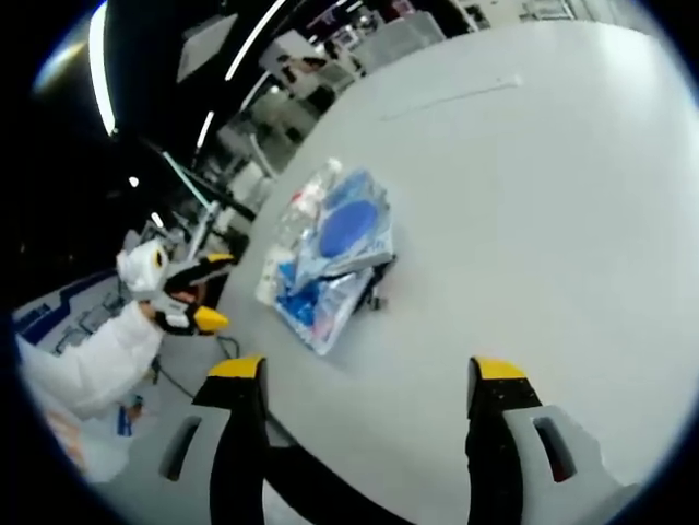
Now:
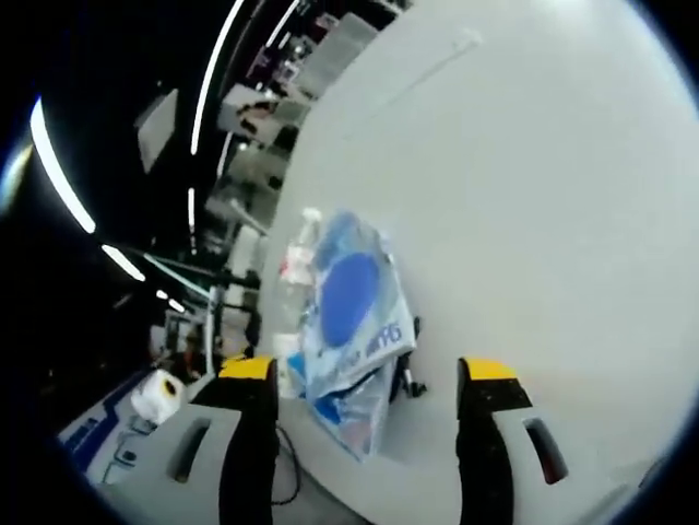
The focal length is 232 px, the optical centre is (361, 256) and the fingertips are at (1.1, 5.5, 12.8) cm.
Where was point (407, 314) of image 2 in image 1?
[390, 242]
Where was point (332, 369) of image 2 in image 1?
[322, 267]
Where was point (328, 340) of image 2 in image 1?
[322, 252]
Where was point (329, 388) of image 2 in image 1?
[317, 275]
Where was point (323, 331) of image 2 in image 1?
[320, 245]
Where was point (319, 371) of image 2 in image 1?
[309, 269]
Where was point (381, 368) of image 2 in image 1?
[362, 270]
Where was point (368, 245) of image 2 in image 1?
[374, 198]
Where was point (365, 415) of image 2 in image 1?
[335, 306]
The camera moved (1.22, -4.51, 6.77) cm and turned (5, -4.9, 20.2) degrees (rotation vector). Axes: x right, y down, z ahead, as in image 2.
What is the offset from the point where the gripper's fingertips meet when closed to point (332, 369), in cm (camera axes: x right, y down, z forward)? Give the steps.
Match in image 1: (322, 267)
Lens distortion: too large to triangulate
Depth ≈ 15.9 cm
Right of the camera ≈ -2.2 cm
Down from the camera ≈ 8.5 cm
From the fingertips = (right, down, depth) - fingertips = (-2.2, 8.5, 15.9) - (1.1, 5.5, 12.8) = (-3.3, 3.0, 3.1) cm
Between the fingers? no
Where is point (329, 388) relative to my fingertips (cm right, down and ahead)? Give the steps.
Match in image 1: (317, 275)
Lens distortion: too large to triangulate
Depth ≈ 13.9 cm
Right of the camera ≈ -2.2 cm
Down from the camera ≈ 9.1 cm
From the fingertips = (right, down, depth) - fingertips = (-2.2, 9.1, 13.9) - (1.1, 5.5, 12.8) = (-3.3, 3.6, 1.1) cm
Between the fingers? no
